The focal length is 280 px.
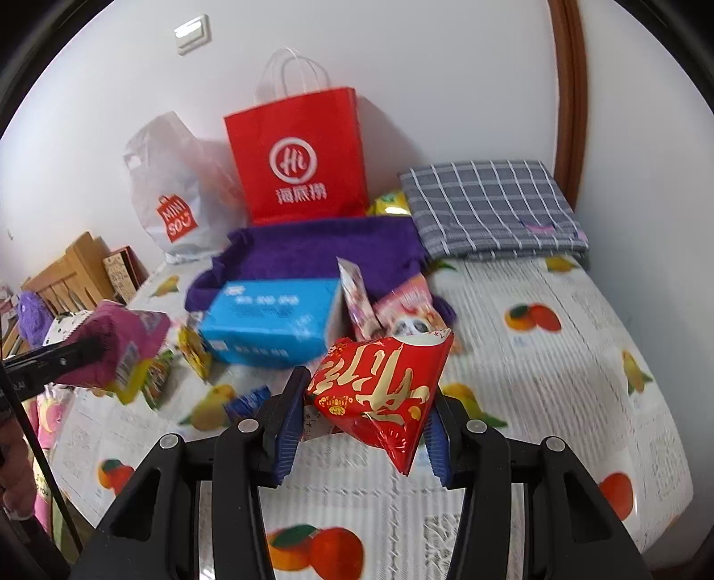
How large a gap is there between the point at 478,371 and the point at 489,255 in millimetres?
211

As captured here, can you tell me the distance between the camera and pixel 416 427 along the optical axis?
3.20 inches

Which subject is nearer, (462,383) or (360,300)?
(462,383)

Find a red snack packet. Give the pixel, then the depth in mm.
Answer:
(379, 387), 88 mm

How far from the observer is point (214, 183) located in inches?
17.38

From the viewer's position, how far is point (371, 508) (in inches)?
6.70

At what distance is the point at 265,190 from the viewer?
1.510 feet

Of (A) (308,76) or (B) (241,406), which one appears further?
(A) (308,76)

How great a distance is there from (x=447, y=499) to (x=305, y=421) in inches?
6.05

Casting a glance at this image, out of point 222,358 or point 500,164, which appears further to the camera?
point 500,164

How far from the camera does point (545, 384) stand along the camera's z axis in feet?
0.75

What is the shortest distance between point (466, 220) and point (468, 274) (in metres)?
0.11

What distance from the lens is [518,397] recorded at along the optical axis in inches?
8.89

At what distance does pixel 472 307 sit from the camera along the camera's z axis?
32.6 centimetres

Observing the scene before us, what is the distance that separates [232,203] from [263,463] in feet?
1.78

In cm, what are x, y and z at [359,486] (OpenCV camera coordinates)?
(-0.3, 14.6, 18.5)

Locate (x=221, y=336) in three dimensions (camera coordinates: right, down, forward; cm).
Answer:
(-15.3, 3.5, 26.8)

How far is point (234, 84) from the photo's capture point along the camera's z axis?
0.39 metres
